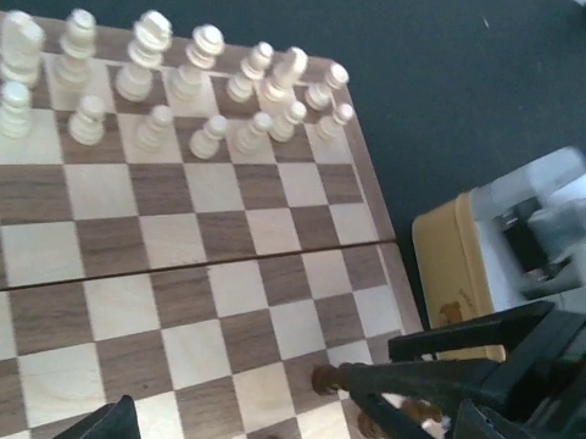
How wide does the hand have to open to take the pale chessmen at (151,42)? 1.6 cm
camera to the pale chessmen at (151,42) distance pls 22.3 cm
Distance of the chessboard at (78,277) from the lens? 21.9 cm
